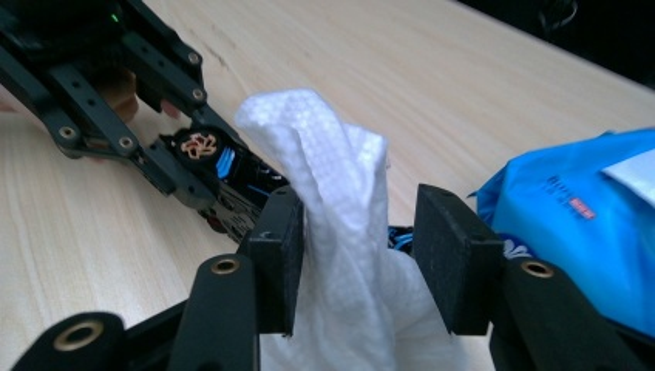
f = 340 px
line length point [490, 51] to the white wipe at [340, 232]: 15 inches
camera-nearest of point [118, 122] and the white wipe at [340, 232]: The white wipe at [340, 232]
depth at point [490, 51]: 15 inches
